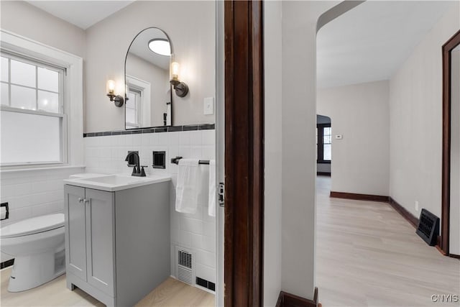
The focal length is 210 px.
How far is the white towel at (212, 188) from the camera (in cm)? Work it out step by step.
Edge pixels: (212, 159), (211, 216)
Real span ≈ 39.9 cm
Span in the image = sqrt((212 - 211)^2 + (216 - 159)^2) = 57 px
Distance from the camera = focal length * real span / span in the image = 210 * 39.9 / 57 = 147.0 cm
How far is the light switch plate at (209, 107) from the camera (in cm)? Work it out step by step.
Edge pixels: (208, 97), (208, 115)
Real span ≈ 13.8 cm
Span in the image = 115 - 97 = 18 px
Distance from the camera = focal length * real span / span in the image = 210 * 13.8 / 18 = 161.0 cm
